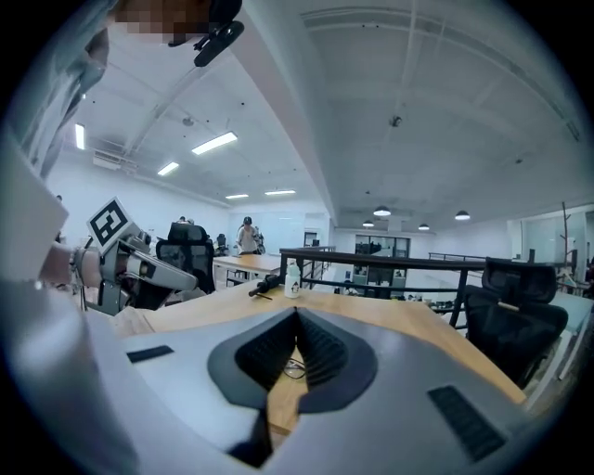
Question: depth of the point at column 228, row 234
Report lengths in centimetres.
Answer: 620.1

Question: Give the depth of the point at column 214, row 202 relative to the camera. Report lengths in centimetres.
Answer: 586.5

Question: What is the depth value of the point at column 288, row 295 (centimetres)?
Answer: 76.0

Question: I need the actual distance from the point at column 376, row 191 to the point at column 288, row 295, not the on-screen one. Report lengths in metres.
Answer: 5.240

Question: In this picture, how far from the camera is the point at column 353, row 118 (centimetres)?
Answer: 205.8

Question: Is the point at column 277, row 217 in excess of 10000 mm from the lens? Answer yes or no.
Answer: no

